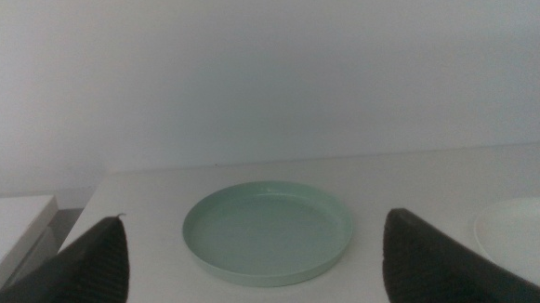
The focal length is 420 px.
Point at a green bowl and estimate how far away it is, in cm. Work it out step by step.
Location: (268, 231)
Edges: (183, 234), (351, 234)
Apparent size = 351 - 183 = 168 px
True size ≈ 18.1 cm
Distance from the camera = focal length * true size / apparent size = 420 * 18.1 / 168 = 45.3 cm
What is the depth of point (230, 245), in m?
0.451
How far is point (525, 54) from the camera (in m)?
0.605
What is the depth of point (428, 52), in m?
0.598
